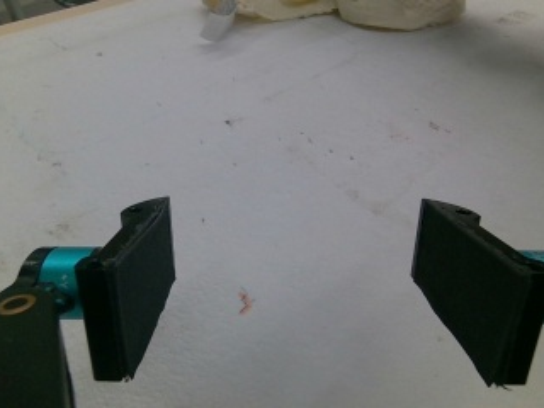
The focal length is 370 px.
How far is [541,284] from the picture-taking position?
68 millimetres

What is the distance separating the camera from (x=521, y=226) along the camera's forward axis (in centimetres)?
21.0

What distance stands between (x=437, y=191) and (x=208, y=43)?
9.54 inches

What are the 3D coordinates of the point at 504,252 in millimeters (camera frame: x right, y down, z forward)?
(47, 10, 76)

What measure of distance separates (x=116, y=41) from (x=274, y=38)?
148 mm

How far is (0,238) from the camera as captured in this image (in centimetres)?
18.8

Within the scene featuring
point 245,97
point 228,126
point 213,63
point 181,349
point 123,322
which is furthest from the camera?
point 213,63

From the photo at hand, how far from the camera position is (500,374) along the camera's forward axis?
2.89 inches

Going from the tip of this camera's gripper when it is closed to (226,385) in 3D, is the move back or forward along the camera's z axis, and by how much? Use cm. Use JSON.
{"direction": "forward", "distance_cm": 3.4}

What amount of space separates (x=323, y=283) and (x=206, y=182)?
0.092 meters

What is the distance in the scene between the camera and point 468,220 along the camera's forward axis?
90 mm

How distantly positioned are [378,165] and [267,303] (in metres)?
0.119

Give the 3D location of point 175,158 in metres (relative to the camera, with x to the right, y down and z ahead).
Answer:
(-0.062, -0.029, 0.234)

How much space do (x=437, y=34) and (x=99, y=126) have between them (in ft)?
1.076

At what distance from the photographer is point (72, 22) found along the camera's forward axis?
14.24 inches

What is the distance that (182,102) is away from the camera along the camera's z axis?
0.905 feet

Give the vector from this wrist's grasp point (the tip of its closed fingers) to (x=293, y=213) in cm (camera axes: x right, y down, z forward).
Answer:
(0.6, -0.2, 9.5)

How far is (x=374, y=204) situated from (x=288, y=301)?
0.081m

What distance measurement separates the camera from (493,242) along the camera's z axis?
0.262 ft

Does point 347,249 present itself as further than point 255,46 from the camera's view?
No

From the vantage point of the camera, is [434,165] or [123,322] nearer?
[123,322]

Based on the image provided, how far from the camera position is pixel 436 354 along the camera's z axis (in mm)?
161

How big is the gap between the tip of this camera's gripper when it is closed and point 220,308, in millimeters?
75

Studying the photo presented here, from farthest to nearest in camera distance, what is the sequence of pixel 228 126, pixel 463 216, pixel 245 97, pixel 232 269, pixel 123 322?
pixel 245 97, pixel 228 126, pixel 232 269, pixel 463 216, pixel 123 322

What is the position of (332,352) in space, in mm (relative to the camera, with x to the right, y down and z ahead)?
(26, 64, 159)

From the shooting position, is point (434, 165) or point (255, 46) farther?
point (255, 46)

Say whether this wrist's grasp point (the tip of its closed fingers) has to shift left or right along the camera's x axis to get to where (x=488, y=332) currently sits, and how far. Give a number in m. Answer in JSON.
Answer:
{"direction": "right", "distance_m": 0.039}
